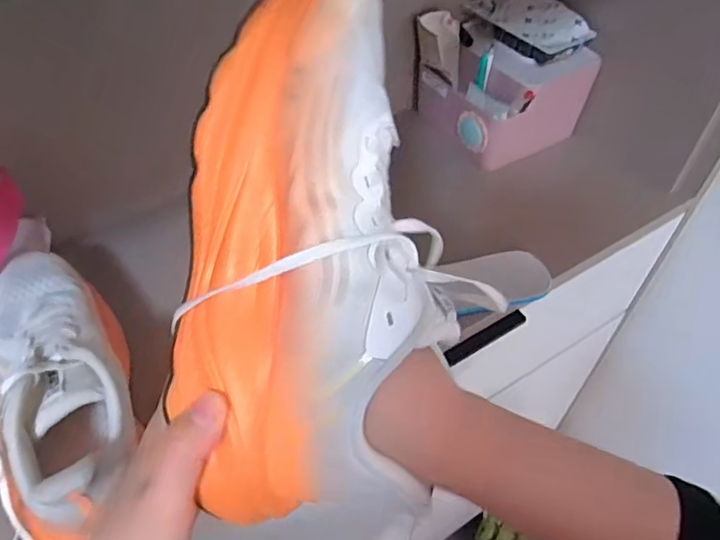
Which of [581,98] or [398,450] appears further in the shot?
[581,98]

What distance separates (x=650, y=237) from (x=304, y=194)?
1.864 ft

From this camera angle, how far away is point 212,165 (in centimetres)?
25.4

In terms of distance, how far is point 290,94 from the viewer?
0.250 metres

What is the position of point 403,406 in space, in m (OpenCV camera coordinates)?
(0.022, 0.067, 0.280)

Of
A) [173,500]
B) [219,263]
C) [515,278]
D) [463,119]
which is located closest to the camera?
[173,500]

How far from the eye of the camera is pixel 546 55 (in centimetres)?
61.3

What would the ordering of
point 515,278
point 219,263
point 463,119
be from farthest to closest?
point 463,119
point 515,278
point 219,263

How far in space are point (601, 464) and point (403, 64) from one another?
55.2cm

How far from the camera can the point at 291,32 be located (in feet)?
0.824

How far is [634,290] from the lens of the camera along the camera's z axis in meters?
0.760

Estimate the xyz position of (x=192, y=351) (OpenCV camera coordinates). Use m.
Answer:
(-0.076, 0.037, 0.257)

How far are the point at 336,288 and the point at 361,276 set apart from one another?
12 millimetres

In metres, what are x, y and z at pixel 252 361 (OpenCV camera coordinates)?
(-0.048, 0.041, 0.256)

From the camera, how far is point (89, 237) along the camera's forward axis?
1.910 feet

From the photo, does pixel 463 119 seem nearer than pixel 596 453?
No

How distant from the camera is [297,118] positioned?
9.86 inches

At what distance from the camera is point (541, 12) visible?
0.641m

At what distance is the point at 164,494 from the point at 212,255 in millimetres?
105

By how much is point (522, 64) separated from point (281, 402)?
0.526 m

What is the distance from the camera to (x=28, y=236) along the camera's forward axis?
548mm

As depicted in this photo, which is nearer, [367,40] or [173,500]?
[173,500]

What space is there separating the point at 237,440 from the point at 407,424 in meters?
0.083
